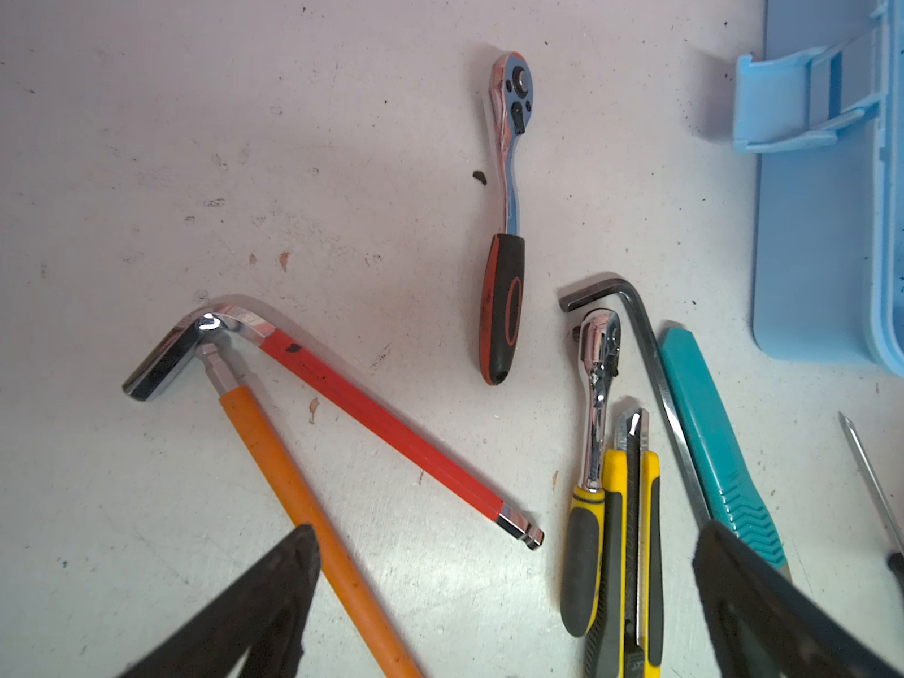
The light blue tool kit box at [890, 102] sits 25 cm from the gripper's fingertips.
